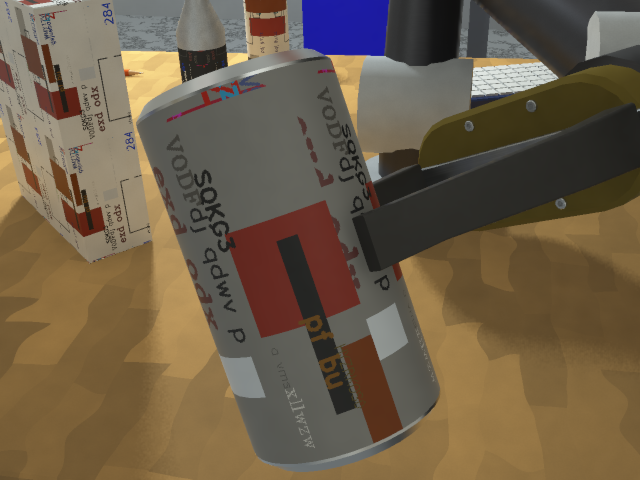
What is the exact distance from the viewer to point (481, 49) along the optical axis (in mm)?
3404

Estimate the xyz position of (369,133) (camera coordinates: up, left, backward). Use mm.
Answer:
(91, -42, -614)

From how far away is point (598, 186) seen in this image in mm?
283

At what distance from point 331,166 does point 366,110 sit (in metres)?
0.405

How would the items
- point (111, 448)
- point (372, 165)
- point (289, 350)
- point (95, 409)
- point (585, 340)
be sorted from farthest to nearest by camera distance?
point (372, 165) > point (585, 340) > point (95, 409) > point (111, 448) > point (289, 350)

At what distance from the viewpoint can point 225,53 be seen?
32.81 inches

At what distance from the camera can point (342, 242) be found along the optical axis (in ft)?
0.687

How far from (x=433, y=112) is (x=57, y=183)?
320mm

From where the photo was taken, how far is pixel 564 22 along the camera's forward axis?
430 millimetres

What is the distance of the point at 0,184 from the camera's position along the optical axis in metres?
0.753

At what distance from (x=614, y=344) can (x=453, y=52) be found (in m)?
0.277

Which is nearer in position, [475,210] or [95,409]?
[475,210]

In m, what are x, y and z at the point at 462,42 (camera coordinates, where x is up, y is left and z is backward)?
(1.081, -0.780, -3.930)

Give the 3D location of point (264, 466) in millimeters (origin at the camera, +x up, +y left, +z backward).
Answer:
(-129, 32, -409)

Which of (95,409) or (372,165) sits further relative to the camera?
(372,165)

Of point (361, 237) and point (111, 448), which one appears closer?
point (361, 237)

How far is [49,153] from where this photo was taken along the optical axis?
1.945 feet

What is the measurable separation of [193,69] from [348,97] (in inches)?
9.11

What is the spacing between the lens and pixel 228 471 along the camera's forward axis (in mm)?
406

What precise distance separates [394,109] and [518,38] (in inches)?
5.23

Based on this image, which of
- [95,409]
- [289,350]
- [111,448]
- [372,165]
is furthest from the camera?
[372,165]

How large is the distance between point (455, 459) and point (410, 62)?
33.8cm

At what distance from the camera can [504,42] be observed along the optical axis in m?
3.905
